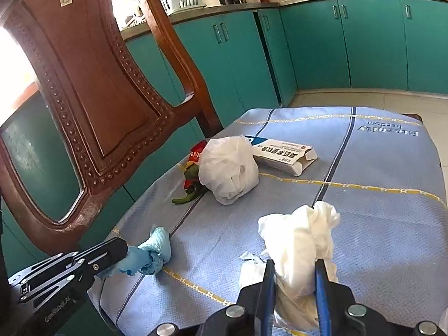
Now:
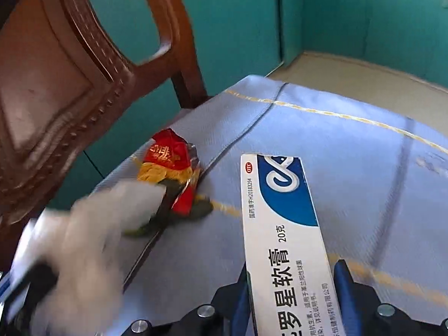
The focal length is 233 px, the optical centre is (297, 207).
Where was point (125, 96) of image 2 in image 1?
[170, 126]
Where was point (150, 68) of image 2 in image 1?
[183, 108]
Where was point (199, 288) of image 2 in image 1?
[226, 211]
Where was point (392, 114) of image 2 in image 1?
[343, 108]
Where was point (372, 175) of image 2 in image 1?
[328, 142]
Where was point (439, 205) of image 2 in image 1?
[375, 146]
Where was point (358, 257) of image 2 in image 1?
[320, 178]
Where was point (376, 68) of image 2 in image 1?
[364, 92]
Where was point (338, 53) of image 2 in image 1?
[328, 87]
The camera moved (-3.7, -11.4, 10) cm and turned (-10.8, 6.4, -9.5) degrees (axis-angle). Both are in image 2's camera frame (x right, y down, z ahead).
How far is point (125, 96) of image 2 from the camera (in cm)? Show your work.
Match in image 1: (170, 126)
Lens distortion: too large to triangulate
Estimated depth ~ 17.4 cm
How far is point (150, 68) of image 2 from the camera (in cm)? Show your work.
Match in image 1: (183, 108)
Lens distortion: too large to triangulate
Estimated depth ~ 18.8 cm
